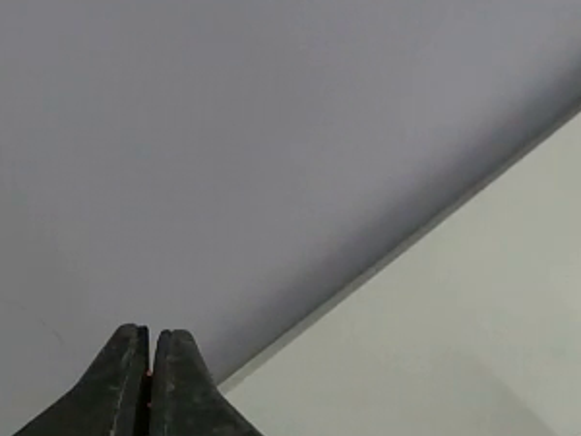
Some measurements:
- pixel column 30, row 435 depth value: 0.088 metres.
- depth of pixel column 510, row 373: 0.453 metres.
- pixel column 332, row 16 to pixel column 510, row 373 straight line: 0.235 metres.
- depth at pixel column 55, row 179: 0.296 metres.
